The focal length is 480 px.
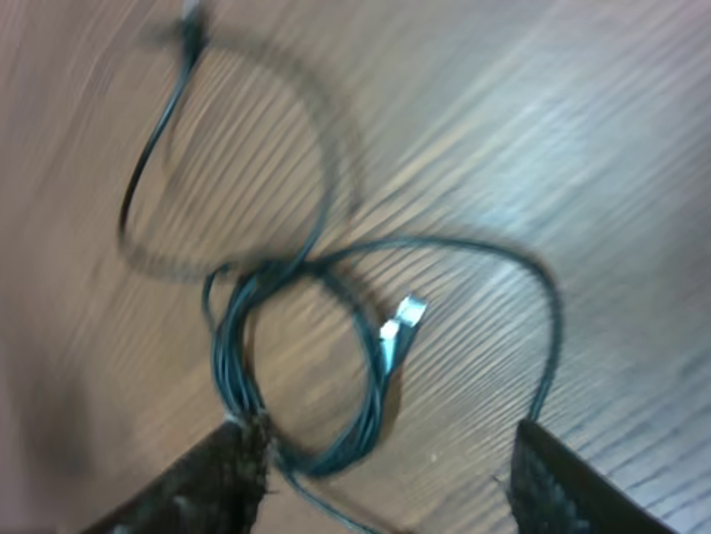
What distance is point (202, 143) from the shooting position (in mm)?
328

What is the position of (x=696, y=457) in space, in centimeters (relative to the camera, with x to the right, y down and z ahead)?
(15.8, 8.8, 20.8)

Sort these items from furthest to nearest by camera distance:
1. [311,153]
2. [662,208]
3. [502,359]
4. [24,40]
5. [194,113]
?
[24,40] → [194,113] → [311,153] → [502,359] → [662,208]

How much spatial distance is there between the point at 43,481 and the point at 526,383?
476 mm

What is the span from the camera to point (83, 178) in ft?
1.287

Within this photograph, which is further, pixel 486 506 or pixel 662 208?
pixel 486 506

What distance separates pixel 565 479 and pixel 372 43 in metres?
0.246

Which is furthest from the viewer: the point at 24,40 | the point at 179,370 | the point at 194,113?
the point at 24,40

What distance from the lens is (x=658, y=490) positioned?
0.218 meters

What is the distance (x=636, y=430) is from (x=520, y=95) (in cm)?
17.1

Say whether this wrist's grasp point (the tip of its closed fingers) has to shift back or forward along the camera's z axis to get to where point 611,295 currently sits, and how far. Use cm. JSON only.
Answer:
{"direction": "forward", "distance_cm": 12.3}

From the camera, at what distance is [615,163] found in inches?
8.23

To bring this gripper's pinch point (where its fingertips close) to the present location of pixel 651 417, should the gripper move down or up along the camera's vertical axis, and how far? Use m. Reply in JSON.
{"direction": "down", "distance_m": 0.037}

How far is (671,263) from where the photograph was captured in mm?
203

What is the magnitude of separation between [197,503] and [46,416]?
0.492m

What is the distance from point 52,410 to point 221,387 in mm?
224

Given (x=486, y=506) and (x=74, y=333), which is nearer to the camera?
(x=486, y=506)

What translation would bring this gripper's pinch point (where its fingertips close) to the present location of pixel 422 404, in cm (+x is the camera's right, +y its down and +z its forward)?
(3.2, 4.4, 18.0)

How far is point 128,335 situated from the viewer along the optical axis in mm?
391

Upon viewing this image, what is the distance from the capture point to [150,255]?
36.7 centimetres

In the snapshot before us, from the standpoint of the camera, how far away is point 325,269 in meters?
0.294

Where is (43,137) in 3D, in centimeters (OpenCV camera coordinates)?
(-25.2, -10.6, 40.9)

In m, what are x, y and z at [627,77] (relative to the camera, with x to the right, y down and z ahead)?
(0.121, -0.084, 0.202)

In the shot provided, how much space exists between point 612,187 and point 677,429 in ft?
0.382

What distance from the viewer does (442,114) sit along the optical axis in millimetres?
246

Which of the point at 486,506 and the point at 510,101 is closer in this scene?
the point at 510,101

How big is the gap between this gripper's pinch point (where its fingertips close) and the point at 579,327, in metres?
0.167
